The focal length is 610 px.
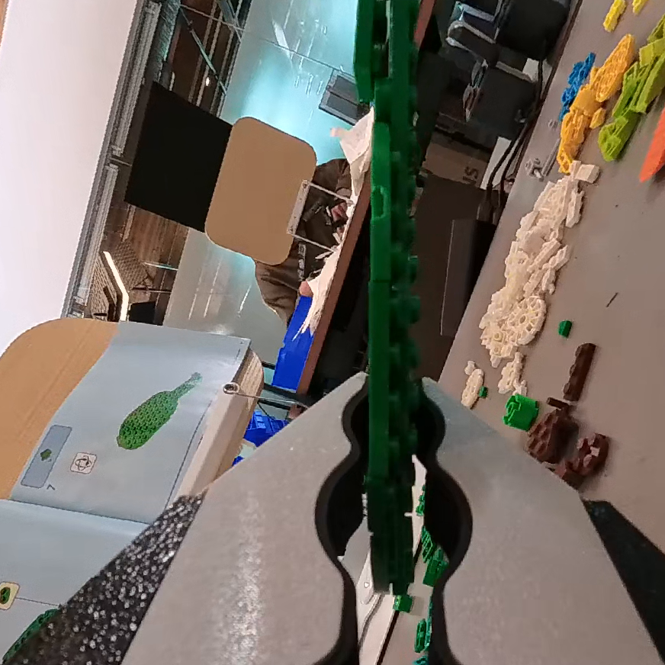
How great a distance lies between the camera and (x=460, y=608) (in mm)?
71

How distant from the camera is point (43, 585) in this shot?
40.1cm

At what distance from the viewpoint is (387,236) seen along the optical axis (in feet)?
0.35

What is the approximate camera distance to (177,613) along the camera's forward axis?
0.239ft

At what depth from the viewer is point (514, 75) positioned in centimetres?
57.2

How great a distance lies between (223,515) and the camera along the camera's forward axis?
0.295 feet

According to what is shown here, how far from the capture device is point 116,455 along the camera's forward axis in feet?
1.58

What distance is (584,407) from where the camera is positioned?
0.23 meters
